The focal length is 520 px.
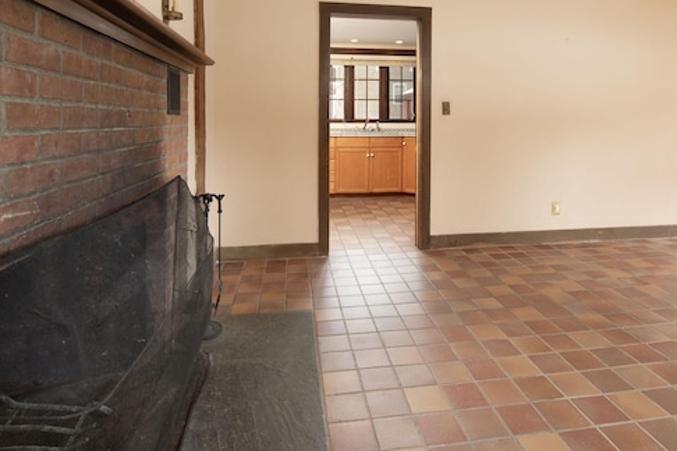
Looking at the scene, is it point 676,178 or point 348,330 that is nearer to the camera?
point 348,330

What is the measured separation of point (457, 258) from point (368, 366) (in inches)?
79.3

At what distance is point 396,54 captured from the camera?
7.84 m

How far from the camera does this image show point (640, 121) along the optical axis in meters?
4.55

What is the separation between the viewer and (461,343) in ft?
8.13

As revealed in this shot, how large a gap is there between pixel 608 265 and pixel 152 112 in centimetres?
334

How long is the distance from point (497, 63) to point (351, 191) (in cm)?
360

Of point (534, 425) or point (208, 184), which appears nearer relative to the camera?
point (534, 425)

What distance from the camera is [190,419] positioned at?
1.85 meters

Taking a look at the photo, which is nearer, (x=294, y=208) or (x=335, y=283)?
(x=335, y=283)

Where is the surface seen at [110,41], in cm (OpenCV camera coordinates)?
(-69, -56, 158)

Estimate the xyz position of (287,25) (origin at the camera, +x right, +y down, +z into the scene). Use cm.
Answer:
(-40, -156, 397)

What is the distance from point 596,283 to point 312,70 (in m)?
2.59

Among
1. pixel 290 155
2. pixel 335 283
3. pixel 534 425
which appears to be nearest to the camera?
pixel 534 425

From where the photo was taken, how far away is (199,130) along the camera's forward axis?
11.3ft

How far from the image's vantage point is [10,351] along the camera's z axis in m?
0.92

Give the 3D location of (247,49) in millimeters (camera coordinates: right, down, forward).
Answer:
(-703, -1363, 3959)

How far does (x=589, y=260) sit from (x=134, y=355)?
3616 millimetres

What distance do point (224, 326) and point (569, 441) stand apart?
168 cm

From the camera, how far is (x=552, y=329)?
2.62 m

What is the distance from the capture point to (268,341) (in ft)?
8.21

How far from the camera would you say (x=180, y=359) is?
64.0 inches

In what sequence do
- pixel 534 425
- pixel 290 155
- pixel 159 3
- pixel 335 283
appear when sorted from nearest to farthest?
pixel 534 425, pixel 159 3, pixel 335 283, pixel 290 155
